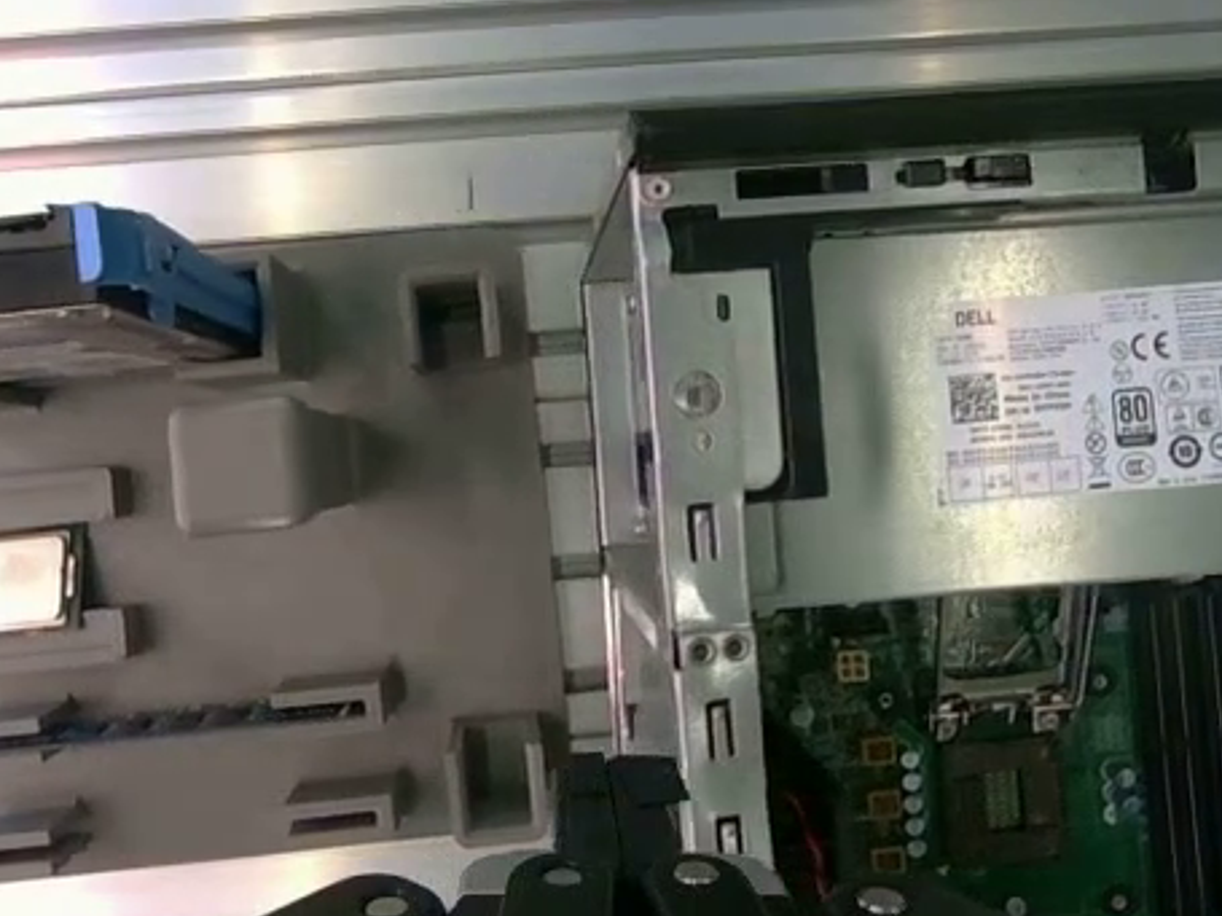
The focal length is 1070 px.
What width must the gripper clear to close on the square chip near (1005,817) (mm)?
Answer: Around 40 millimetres.
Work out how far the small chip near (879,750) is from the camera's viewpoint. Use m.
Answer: Around 0.356 metres.
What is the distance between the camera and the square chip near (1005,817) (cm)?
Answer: Around 35.7 centimetres.
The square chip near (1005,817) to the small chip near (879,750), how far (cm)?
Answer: Around 4.9 centimetres.
